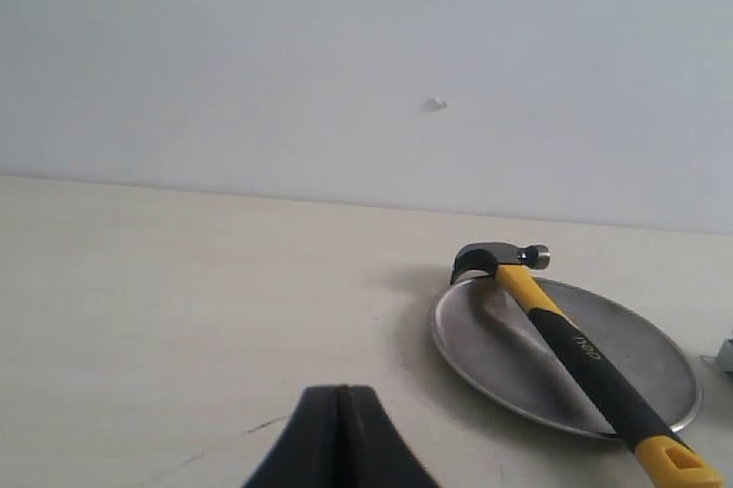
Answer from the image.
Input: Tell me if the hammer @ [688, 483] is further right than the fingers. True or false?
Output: true
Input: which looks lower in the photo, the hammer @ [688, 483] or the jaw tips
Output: the hammer @ [688, 483]
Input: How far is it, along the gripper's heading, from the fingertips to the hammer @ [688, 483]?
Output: 14.6 centimeters
